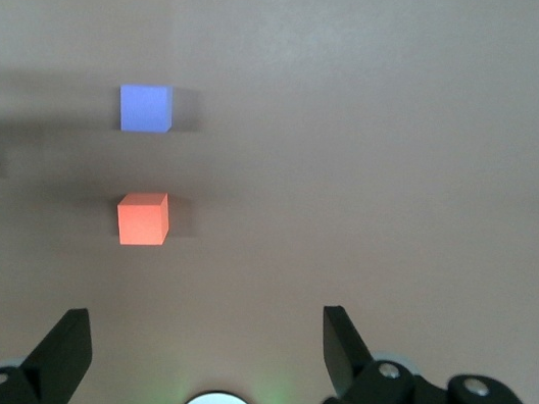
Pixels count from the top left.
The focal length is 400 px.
Taken left-right from the claw, the orange block is located 11.4 centimeters left.
Along where the gripper points, the separation between its tips and the orange block is 39.9 centimeters.
